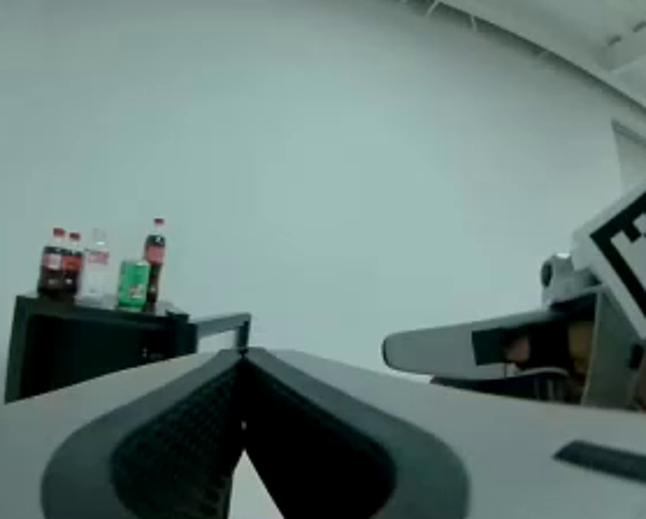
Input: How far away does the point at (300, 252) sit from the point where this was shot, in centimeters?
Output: 142 cm.
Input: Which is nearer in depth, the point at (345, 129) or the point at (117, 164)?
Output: The point at (117, 164).
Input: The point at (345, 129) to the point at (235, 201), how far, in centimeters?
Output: 60 cm.
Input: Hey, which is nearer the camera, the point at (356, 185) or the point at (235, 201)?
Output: The point at (235, 201).
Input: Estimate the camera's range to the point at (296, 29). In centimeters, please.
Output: 143 cm.
